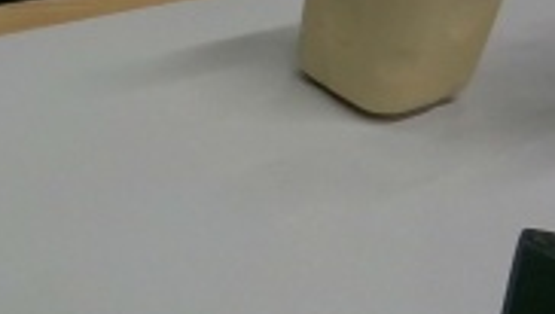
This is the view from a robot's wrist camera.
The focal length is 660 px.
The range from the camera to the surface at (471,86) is forty-four centimetres.
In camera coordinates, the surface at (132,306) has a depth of twenty-four centimetres.
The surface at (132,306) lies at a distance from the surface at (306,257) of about eight centimetres.
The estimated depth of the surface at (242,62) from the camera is forty-three centimetres.
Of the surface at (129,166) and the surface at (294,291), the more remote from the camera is the surface at (129,166).
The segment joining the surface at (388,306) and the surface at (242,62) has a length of twenty-one centimetres.
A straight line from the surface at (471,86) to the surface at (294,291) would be twenty-three centimetres long.
